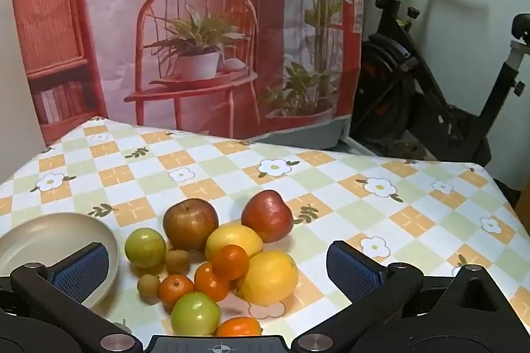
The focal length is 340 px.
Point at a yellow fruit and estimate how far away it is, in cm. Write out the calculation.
Position in the image: (269, 282)
Edge pixels: (255, 304), (284, 252)
Size in pixels = sqrt((284 - 255)^2 + (304 - 252)^2) = 60 px
Physical size: about 5.9 cm
Depth = focal length * physical size / size in pixels = 340 * 5.9 / 60 = 33.4 cm
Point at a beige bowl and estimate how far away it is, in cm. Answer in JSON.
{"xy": [46, 239], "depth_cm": 41.6}
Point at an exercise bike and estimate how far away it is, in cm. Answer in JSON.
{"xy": [399, 97], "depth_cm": 124.4}
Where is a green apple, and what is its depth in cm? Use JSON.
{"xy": [196, 315], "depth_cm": 28.5}
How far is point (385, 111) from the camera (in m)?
1.345
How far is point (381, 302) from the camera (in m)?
0.067
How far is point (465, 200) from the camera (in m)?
0.443
